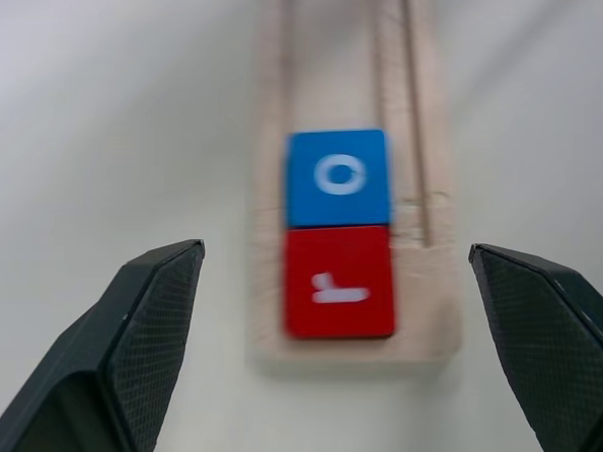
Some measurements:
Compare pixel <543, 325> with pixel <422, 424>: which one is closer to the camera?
pixel <543, 325>

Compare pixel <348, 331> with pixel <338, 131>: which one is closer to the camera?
pixel <348, 331>

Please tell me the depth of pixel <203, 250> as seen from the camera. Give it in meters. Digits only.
0.103

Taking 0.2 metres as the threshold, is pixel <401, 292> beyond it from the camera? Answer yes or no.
No

